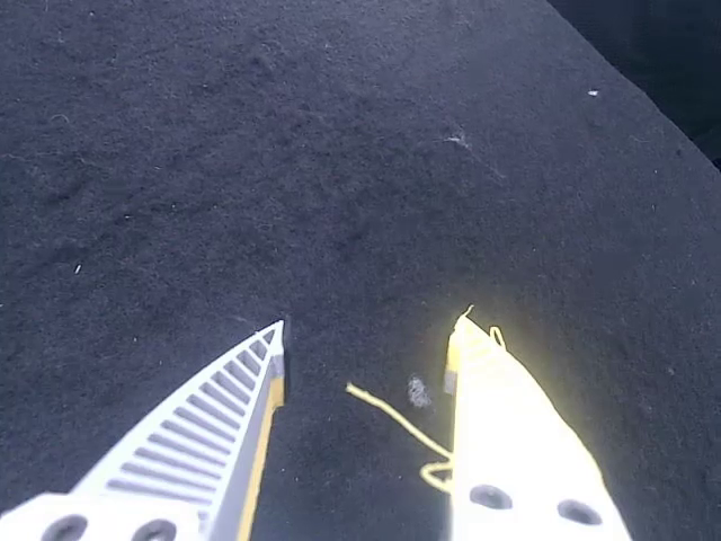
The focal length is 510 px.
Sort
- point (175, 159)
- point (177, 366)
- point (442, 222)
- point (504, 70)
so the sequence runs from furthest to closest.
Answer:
1. point (504, 70)
2. point (442, 222)
3. point (175, 159)
4. point (177, 366)

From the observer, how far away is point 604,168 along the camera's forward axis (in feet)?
1.08

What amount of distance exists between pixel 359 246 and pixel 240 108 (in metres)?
0.09

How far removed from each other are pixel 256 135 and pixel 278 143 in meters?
0.01

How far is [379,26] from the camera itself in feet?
1.05

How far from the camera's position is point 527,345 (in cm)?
23.8

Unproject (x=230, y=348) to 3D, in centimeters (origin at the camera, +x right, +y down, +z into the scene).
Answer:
(-4.3, 3.2, 19.1)

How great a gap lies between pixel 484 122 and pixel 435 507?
0.22 m

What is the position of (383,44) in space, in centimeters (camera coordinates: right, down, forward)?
(2.3, -13.2, 31.2)

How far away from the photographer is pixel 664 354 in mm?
265

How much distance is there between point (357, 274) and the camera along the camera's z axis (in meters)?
0.23

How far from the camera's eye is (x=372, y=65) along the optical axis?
29.8cm

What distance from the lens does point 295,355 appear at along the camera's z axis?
0.20m

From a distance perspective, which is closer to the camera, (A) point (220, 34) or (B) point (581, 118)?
(A) point (220, 34)

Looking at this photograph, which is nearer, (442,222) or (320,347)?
(320,347)

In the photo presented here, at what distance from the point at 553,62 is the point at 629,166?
0.314 ft

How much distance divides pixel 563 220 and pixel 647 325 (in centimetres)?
7.0

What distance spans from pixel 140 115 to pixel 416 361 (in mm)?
161

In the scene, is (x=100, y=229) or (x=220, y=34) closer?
(x=100, y=229)

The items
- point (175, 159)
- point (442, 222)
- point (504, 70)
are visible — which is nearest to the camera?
point (175, 159)

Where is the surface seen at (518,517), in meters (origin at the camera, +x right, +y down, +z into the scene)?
(0.025, 0.037, 0.075)

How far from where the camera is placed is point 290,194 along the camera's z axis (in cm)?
23.3

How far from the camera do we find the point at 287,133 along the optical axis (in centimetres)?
25.0
